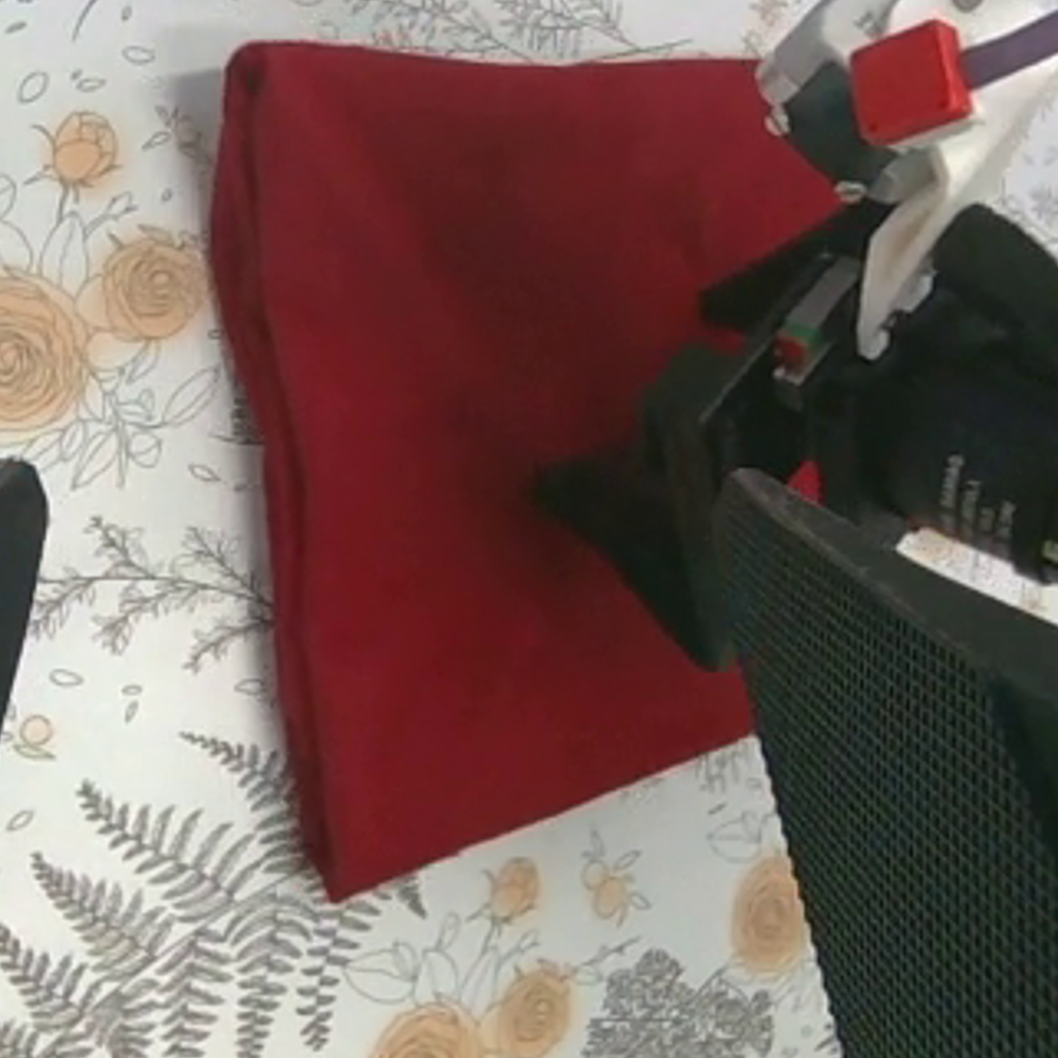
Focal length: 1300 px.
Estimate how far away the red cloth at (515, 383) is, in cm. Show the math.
Physical span ~ 22.6 cm
Endpoints: (498, 831), (528, 67)
Apparent span = sqrt((528 - 498)**2 + (831 - 67)**2) = 765 px
Depth = focal length * physical span / apparent span = 1300 * 22.6 / 765 = 38.4 cm
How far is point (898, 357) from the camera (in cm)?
29.5
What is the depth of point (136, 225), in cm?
33.8
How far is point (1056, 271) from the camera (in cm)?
29.5
